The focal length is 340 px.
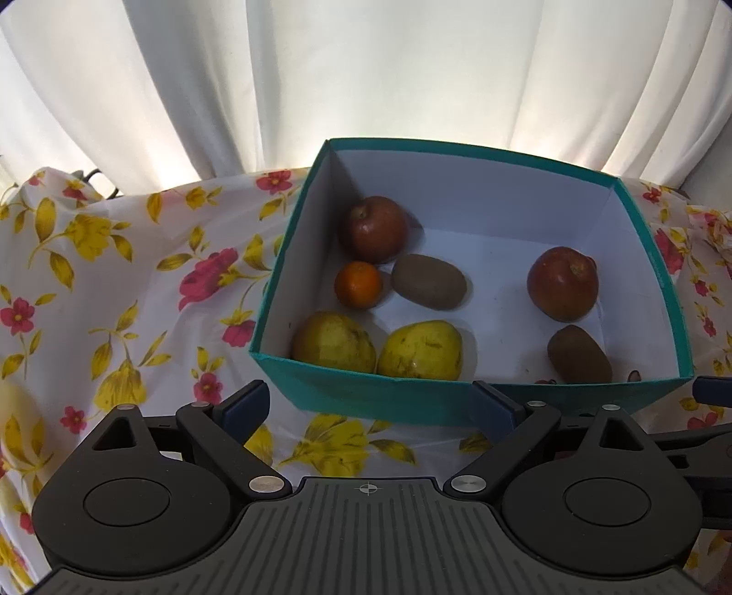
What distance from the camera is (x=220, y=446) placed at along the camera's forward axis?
0.073 m

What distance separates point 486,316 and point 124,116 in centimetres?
47.7

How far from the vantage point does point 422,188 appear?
12.32 inches

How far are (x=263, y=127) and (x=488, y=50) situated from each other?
10.58 inches

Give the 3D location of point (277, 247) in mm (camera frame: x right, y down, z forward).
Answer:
(-95, -58, 350)

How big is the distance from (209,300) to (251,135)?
0.204 metres

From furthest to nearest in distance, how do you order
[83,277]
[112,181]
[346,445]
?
[112,181] → [83,277] → [346,445]

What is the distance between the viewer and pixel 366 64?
0.295 metres

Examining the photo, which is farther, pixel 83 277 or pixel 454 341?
pixel 83 277

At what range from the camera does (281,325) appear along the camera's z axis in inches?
8.54

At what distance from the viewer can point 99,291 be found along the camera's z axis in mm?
296

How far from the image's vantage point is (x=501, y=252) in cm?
34.0

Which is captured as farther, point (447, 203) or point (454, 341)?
point (447, 203)

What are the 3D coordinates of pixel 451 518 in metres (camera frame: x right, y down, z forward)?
(0.015, 0.038, 0.051)

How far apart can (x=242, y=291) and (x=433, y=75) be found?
309mm

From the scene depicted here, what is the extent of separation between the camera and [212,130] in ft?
1.101

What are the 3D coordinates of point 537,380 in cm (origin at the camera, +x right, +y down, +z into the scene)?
(14.7, 6.7, 26.5)

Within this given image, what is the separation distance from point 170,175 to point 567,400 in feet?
1.673

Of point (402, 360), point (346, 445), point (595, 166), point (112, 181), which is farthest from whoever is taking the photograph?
point (595, 166)

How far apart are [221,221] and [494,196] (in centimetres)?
30.9

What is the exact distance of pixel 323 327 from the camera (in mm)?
238

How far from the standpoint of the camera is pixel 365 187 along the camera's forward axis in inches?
12.64
